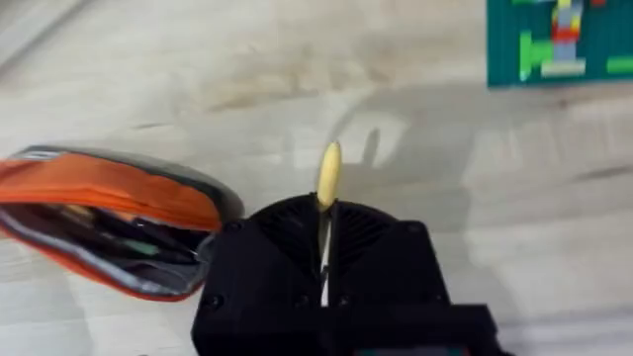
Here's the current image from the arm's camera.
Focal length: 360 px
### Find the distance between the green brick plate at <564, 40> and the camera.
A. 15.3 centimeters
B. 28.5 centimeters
B.

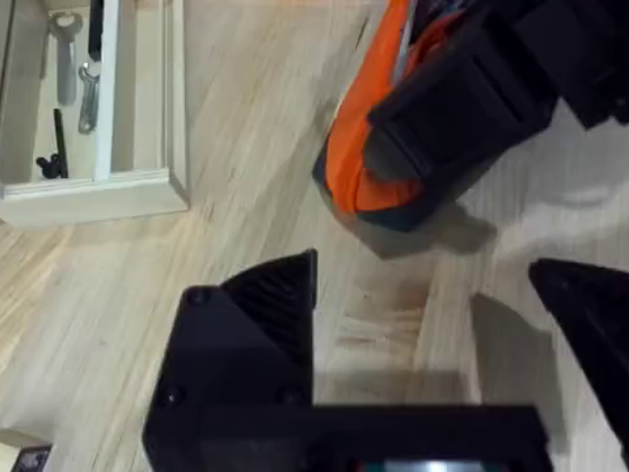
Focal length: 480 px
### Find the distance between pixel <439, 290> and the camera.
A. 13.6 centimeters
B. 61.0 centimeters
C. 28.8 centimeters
C.

